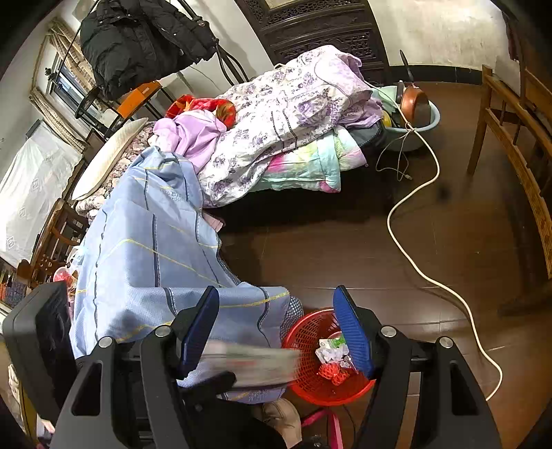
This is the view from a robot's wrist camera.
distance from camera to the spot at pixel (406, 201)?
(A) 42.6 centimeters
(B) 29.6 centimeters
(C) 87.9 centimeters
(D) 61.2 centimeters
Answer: D
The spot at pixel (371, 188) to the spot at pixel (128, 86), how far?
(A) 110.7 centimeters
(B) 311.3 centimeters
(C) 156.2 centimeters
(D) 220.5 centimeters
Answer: A
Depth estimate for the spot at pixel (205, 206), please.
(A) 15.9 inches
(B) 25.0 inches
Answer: B
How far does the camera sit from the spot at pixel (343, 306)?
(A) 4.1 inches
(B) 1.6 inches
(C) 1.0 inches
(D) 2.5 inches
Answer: A
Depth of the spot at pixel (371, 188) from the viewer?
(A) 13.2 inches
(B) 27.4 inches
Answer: B
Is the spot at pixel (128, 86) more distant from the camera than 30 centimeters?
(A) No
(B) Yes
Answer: B
